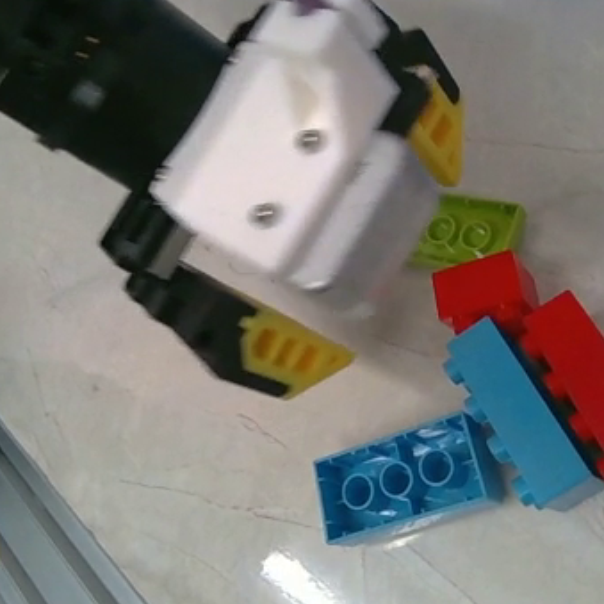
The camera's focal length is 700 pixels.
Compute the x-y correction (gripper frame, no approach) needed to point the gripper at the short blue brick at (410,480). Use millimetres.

right: 28 millimeters, then down: 107 millimeters

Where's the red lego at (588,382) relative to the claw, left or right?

right

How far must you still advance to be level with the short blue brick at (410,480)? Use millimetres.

121 millimeters

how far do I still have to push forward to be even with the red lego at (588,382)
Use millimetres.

115 millimeters

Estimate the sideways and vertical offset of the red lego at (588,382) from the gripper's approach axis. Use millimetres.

right: 82 millimeters, then down: 60 millimeters

